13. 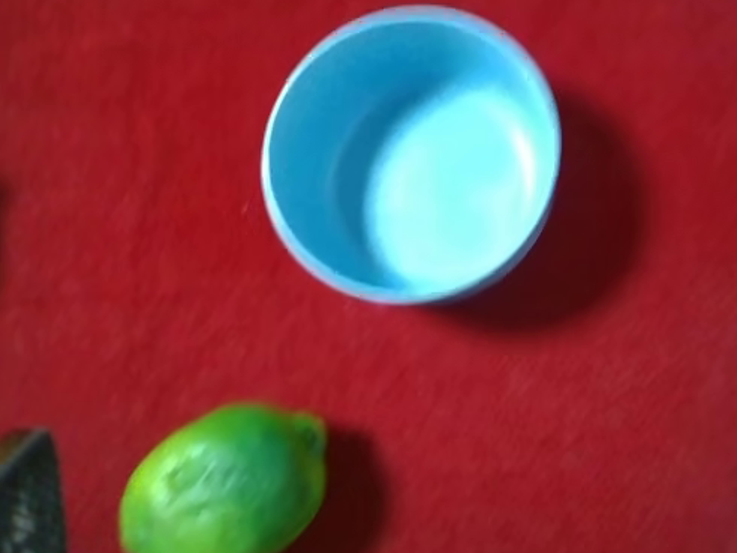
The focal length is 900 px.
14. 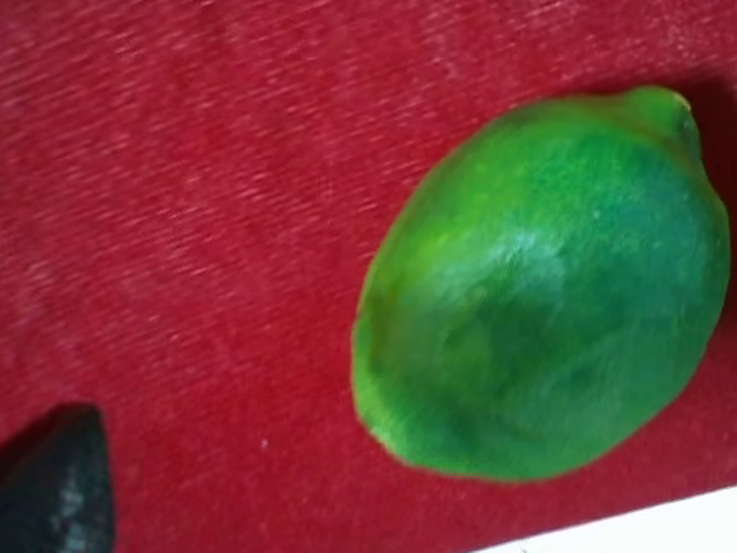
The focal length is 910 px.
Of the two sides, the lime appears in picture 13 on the left.
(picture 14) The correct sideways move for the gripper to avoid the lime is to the left.
